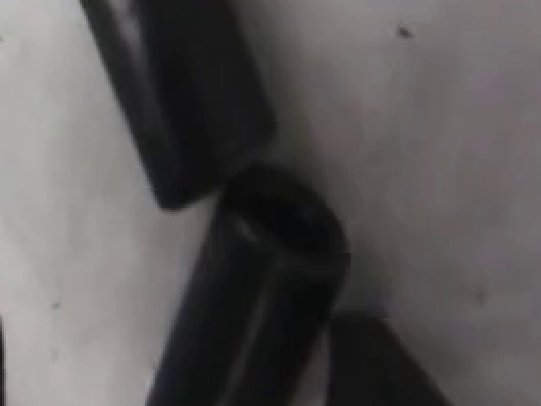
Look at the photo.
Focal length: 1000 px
Say the depth of the point at x=264, y=131. Round it. -> Roughly 12 cm.
If I'm looking through this camera, how far away is the point at x=143, y=256? Round it. -> Roughly 14 cm.
Say the depth of the point at x=35, y=274. Round it. -> Roughly 14 cm.
Estimate depth: the point at x=45, y=158. Round it. -> Roughly 13 cm.
How far off is the point at x=450, y=323 from whoever took this picture? Round it. -> Roughly 13 cm.
How far from the camera would you say the point at x=305, y=331 is? Round it. -> Roughly 12 cm.
For this image, determine the depth of the point at x=213, y=315. Round it. -> Roughly 12 cm.
If I drew a straight line from the point at x=35, y=274 to the point at x=305, y=331, how long would it be? Round it. -> Roughly 4 cm.
